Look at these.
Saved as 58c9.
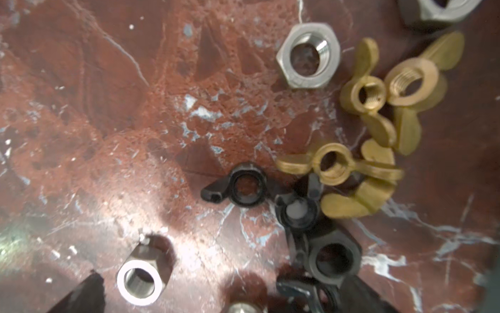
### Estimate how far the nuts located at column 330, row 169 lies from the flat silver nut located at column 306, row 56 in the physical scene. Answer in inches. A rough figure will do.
2 in.

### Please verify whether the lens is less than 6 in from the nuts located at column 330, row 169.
Yes.

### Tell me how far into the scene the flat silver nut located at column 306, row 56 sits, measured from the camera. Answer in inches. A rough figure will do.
4 in.

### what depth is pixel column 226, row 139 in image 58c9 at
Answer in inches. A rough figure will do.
5 in.

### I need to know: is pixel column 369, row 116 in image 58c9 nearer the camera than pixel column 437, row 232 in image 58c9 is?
Yes.

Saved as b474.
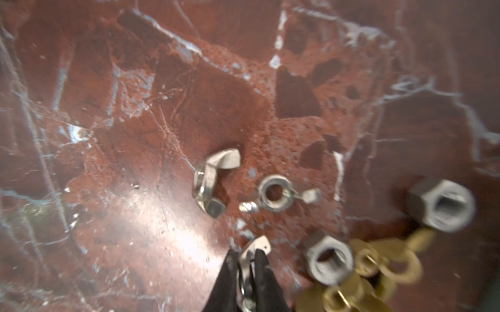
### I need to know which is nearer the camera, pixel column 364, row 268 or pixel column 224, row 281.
Pixel column 224, row 281.

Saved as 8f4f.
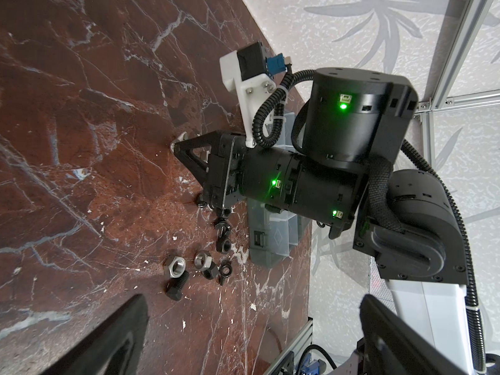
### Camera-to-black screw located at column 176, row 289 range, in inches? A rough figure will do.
10 in.

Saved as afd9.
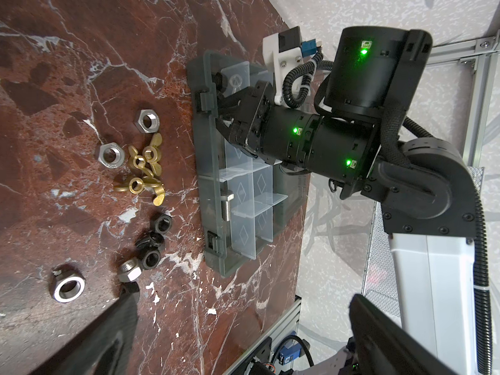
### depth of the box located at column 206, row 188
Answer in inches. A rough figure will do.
12 in.

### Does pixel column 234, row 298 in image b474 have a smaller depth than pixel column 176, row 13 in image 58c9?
Yes.

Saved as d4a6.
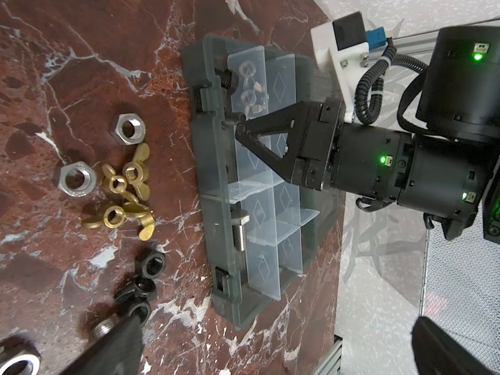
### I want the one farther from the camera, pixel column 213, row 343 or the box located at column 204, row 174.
Pixel column 213, row 343.

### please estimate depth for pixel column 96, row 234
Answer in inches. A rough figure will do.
9 in.

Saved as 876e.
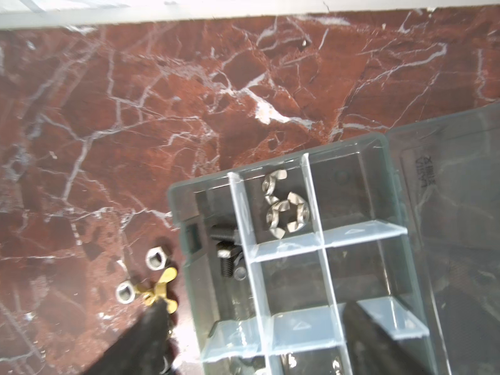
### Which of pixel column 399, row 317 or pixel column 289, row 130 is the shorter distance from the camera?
Pixel column 399, row 317.

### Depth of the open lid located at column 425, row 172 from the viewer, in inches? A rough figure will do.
8 in.

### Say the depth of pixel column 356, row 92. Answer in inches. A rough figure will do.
9 in.

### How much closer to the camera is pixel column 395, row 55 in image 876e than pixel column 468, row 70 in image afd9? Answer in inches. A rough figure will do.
12 in.

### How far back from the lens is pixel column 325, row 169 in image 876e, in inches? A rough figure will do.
9 in.

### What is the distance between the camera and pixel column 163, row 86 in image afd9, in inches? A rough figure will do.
10 in.

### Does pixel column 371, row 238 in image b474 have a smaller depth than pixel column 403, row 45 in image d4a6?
Yes.

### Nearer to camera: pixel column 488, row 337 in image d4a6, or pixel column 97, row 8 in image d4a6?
Pixel column 97, row 8 in image d4a6.

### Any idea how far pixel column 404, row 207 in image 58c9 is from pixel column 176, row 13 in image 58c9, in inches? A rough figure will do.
5 in.

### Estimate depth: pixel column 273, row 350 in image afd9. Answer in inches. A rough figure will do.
24 in.

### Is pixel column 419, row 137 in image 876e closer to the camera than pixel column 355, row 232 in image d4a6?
Yes.

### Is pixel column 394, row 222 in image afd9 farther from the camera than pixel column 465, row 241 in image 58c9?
Yes.

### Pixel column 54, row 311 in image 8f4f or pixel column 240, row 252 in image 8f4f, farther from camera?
Pixel column 240, row 252 in image 8f4f.

